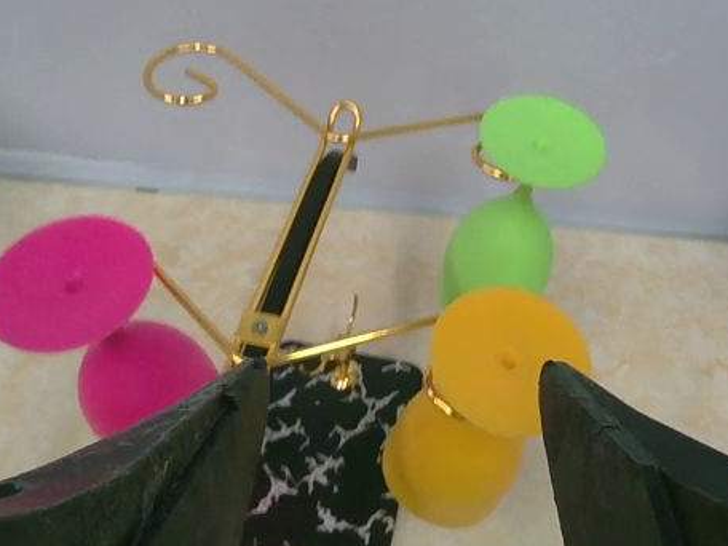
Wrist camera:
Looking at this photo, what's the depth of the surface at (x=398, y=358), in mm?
592 millimeters
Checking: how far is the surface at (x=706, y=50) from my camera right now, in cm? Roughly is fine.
50 centimeters
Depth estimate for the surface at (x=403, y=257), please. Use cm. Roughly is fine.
66 centimeters
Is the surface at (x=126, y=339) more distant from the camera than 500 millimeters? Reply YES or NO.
NO
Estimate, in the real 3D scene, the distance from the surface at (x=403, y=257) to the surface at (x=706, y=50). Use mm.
338 millimeters
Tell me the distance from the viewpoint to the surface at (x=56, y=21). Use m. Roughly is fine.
0.58 meters
